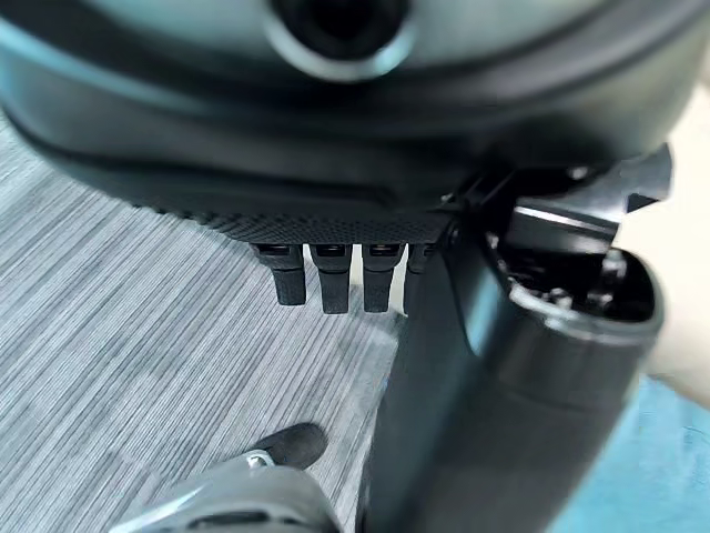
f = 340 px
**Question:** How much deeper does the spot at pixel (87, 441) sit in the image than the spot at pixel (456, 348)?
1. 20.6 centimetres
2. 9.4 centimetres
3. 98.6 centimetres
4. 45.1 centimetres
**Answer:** 4

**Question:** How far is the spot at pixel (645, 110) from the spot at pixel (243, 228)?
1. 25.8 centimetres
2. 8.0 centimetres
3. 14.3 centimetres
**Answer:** 2

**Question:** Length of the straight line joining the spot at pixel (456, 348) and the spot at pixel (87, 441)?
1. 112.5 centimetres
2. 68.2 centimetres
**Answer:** 2

